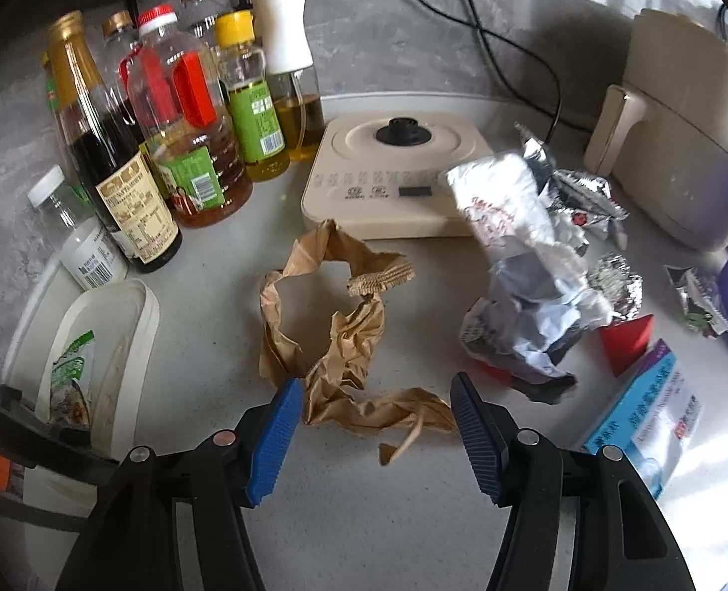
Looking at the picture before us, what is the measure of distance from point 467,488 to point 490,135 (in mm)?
395

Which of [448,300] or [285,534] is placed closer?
[285,534]

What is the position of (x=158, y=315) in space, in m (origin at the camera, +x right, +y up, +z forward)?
(-0.156, -0.014, 0.194)

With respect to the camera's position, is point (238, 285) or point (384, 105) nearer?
point (238, 285)

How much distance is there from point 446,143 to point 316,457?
11.13 inches

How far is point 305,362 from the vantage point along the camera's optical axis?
0.516ft

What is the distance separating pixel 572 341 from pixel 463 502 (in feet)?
0.31

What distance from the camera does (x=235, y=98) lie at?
0.23m

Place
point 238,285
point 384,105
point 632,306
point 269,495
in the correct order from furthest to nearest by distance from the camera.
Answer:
point 384,105 > point 238,285 > point 632,306 > point 269,495

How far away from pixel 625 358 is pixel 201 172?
0.34 m

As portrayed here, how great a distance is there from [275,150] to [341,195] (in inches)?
4.79

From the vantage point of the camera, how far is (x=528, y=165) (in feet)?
0.62

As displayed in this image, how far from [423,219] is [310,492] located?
174 millimetres

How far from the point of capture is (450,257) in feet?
0.68

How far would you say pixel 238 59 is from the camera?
20.1 centimetres

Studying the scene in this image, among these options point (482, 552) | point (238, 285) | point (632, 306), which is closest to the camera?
point (482, 552)

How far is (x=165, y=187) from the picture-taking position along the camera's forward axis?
22.9cm

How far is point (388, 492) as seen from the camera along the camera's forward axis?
0.12 m

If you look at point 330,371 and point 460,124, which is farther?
point 460,124

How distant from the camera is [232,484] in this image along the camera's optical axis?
62 millimetres

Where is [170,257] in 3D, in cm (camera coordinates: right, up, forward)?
(-17.4, 3.5, 23.5)

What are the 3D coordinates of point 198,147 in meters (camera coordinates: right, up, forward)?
(-0.138, 0.122, 0.206)

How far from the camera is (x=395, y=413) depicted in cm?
11.8
